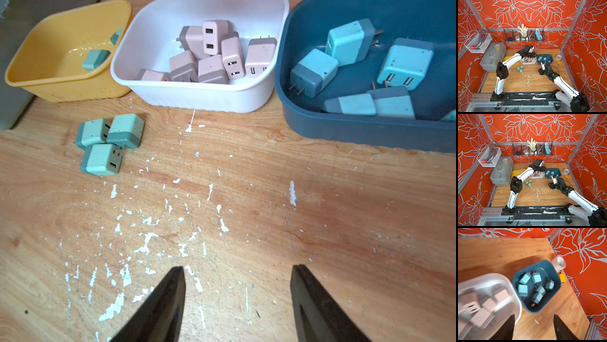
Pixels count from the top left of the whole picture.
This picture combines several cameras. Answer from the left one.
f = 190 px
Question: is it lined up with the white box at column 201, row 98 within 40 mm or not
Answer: No

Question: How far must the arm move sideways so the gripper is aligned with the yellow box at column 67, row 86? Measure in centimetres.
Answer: Just about 28.6 cm to the left.

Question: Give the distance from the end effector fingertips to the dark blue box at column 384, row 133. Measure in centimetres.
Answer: That's about 18.5 cm.

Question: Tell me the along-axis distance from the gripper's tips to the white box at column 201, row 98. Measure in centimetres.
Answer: 20.1 cm or so.

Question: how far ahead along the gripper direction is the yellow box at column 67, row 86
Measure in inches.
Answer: Around 10.9 in forward.

